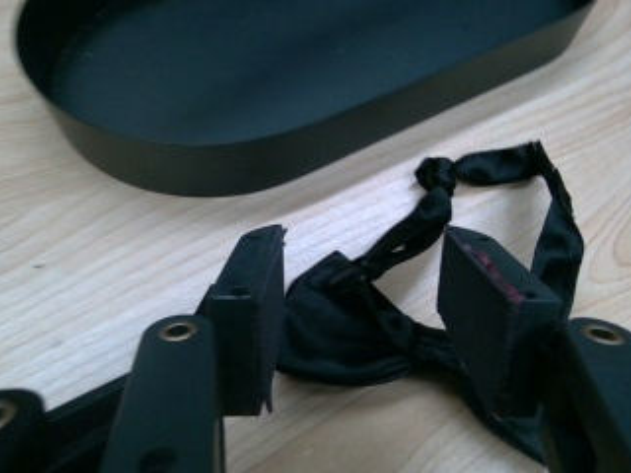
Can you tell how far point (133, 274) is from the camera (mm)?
150 mm
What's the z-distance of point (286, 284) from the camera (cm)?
14.8 cm
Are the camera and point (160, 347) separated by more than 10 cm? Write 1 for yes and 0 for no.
0
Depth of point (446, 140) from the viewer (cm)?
19.0 cm
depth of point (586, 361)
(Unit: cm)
6.1 cm
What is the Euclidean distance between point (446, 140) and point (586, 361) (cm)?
14.4 cm
